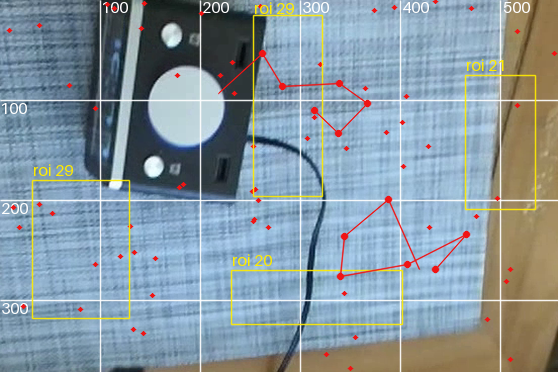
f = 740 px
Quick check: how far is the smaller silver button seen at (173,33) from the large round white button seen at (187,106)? 3.6 cm.
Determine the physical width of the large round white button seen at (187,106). 4.1 cm.
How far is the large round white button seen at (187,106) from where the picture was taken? 38.2 cm.
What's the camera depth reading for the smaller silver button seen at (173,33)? 37.1 cm.
